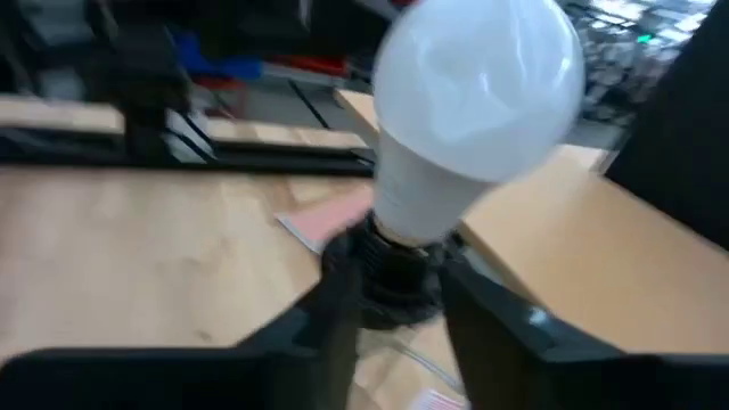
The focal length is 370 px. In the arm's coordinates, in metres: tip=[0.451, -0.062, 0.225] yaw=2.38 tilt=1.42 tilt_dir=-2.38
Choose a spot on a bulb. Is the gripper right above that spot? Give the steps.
Bulb: pixel (478, 103)
Spot straight below the gripper: (402, 268)
Error right in the image ≈ 0.004 m
Error up in the image ≈ 0.006 m
Image right, in the arm's axes = (cos(yaw), sin(yaw)) = (cos(2.38), sin(2.38)) = (-0.724, 0.690)
Image up, in the arm's axes = (-sin(yaw), cos(yaw)) = (-0.690, -0.724)
Move = error right · image right + error up · image up = 0.004 · (-0.724, 0.690) + 0.006 · (-0.690, -0.724) = (-0.007, -0.002) m
Goal = tip + move = (0.451, -0.062) + (-0.007, -0.002) = (0.444, -0.064) m
Length of the move = √((-0.007)² + (-0.002)²) = 0.007 m
Lined up (within 0.02 m)? 0.007 < 0.02, so yes
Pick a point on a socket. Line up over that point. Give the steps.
Socket: pixel (393, 268)
Spot straight below the gripper: (402, 268)
Error right in the image ≈ 0.003 m
Error up in the image ≈ 0.016 m
Image right, in the arm's axes = (cos(yaw), sin(yaw)) = (cos(2.38), sin(2.38)) = (-0.724, 0.690)
Image up, in the arm's axes = (-sin(yaw), cos(yaw)) = (-0.690, -0.724)
Move = error right · image right + error up · image up = 0.003 · (-0.724, 0.690) + 0.016 · (-0.690, -0.724) = (-0.013, -0.010) m
Goal = tip + move = (0.451, -0.062) + (-0.013, -0.010) = (0.438, -0.072) m
Length of the move = √((-0.013)² + (-0.010)²) = 0.016 m
Lined up to begin with (within 0.02 m)? 0.016 < 0.02, so yes
